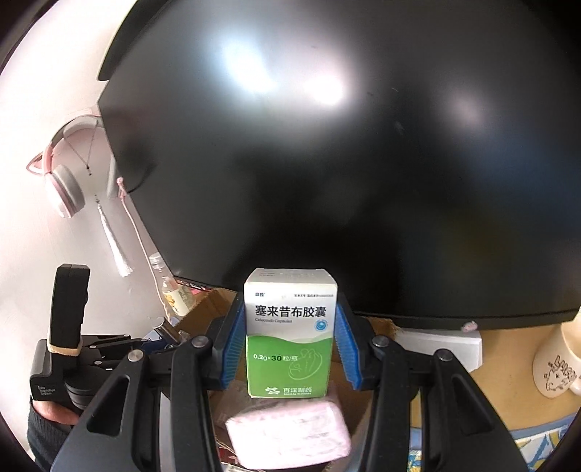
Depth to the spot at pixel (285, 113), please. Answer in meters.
I'd estimate 0.128 meters.
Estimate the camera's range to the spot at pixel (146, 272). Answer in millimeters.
Close to 416 millimeters.
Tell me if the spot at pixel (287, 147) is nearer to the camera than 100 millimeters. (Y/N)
N
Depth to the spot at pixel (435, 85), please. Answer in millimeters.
Around 78 millimeters.
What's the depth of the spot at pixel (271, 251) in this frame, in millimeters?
That's 209 millimeters.
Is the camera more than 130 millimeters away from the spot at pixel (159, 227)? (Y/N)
Y
